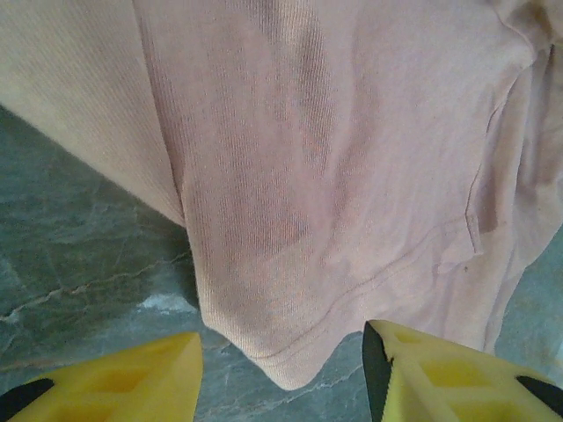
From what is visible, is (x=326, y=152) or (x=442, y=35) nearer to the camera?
(x=326, y=152)

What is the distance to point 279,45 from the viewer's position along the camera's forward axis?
4.21 inches

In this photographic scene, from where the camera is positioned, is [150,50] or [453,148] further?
[453,148]

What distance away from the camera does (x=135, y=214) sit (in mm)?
95

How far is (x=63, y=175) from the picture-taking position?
0.083 meters

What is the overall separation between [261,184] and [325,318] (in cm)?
6.7

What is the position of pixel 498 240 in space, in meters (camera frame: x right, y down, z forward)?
(0.144, 0.019, 0.223)

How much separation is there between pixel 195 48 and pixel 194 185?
3.7cm

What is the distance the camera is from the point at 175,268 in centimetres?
10.7

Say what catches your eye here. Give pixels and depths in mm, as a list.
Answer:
- pink t-shirt (333,176): 133 mm

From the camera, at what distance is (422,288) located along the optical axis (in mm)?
204

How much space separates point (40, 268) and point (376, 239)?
5.07 inches

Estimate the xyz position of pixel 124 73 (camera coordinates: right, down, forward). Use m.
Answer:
(-0.034, -0.031, 0.077)

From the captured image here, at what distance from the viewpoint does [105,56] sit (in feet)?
0.241

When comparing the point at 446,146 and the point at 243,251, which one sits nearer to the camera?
the point at 243,251

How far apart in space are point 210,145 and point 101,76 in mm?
33

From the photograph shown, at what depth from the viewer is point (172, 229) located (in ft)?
0.338

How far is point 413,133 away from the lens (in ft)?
0.525
